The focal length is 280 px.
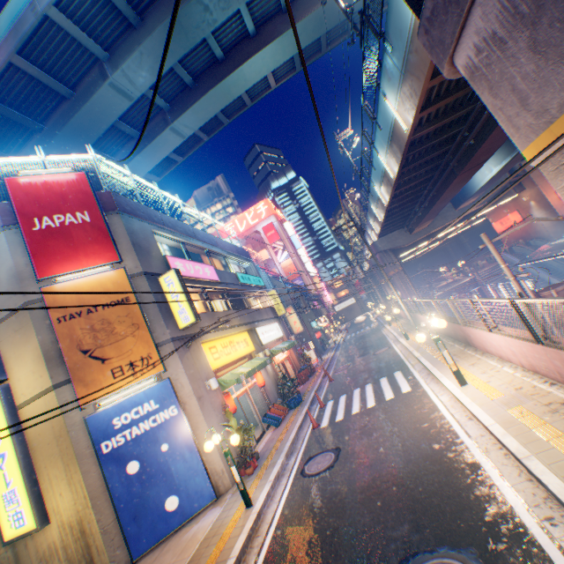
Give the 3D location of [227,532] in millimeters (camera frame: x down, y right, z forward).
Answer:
(6560, -1418, 7379)

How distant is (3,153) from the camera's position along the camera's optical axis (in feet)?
66.2

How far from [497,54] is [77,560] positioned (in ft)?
54.7

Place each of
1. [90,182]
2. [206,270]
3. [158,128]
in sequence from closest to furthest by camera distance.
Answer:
[90,182] < [206,270] < [158,128]

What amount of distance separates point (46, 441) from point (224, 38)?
83.7ft

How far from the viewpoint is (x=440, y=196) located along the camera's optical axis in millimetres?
21094

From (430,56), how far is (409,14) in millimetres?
2440

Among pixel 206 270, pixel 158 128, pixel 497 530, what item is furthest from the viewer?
pixel 158 128

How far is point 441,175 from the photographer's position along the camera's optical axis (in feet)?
63.3

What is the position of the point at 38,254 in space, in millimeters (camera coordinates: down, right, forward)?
(-989, -8681, 10047)

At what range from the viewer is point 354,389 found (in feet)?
48.9

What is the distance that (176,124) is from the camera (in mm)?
23078

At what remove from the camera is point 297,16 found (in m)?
20.2

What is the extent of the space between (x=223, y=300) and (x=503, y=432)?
15.3m

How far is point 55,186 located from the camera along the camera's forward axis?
1117cm

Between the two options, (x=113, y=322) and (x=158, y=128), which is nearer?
(x=113, y=322)

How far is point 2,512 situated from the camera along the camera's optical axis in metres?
8.86

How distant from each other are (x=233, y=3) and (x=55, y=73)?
1191 centimetres

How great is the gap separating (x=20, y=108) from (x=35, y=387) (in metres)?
19.8

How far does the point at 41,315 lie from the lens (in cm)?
959

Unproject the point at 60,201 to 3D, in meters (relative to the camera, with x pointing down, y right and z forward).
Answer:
(-3.16, -8.68, 11.04)

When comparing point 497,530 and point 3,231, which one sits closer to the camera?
point 497,530

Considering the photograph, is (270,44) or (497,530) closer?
(497,530)
